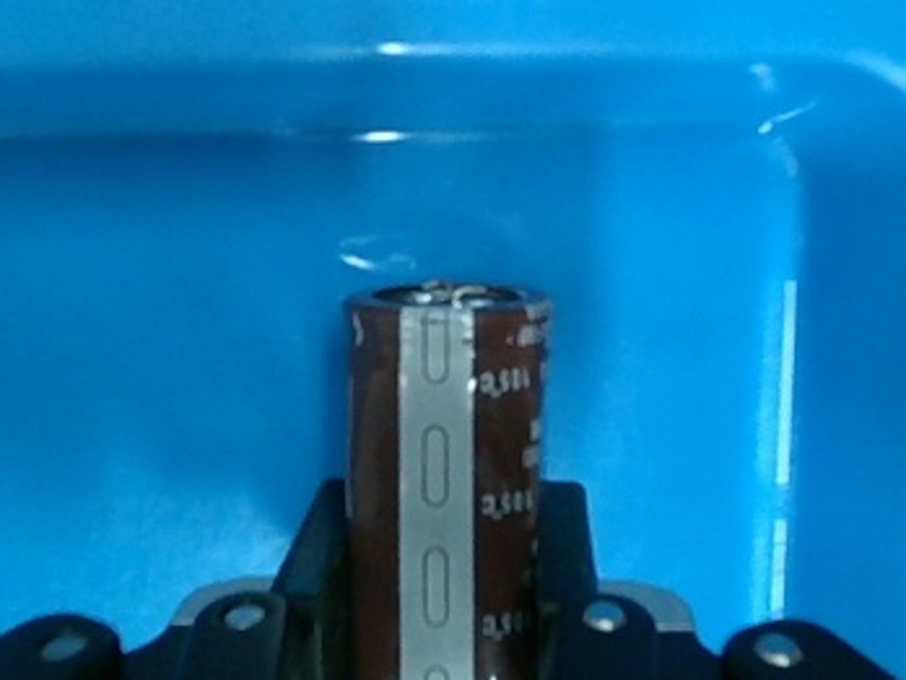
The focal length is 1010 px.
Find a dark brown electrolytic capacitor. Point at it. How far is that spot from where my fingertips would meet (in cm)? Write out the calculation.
Where the fingertips would meet: at (448, 578), depth ≈ 16.4 cm
Dark brown electrolytic capacitor: at (447, 354), depth ≈ 13.2 cm
Forward = object depth − fingertip depth = 13.2 − 16.4 = -3.2 cm
Right of the fingertips ≈ 0.2 cm
Down from the fingertips ≈ -4.2 cm
Distance = √(forward² + right² + down²) = √((-3.2)² + 0.2² + (-4.2)²) = 5.3 cm
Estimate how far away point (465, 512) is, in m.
0.13
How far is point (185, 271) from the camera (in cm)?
15.0
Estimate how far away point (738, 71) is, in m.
0.14
